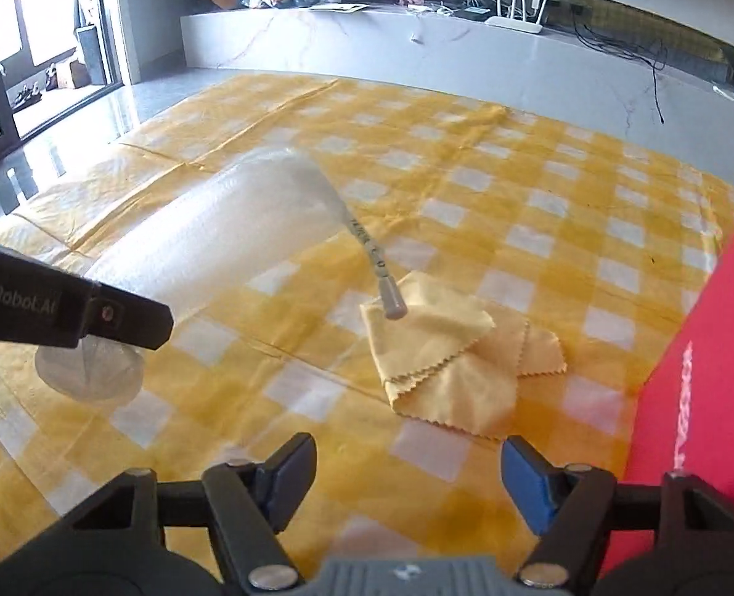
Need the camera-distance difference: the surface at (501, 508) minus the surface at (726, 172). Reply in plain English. I'd say -1.047 m.
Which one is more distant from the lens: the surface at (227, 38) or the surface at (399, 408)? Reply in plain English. The surface at (227, 38) sits farther back.
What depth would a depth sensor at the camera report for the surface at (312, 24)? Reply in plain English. I'd say 1.690 m.
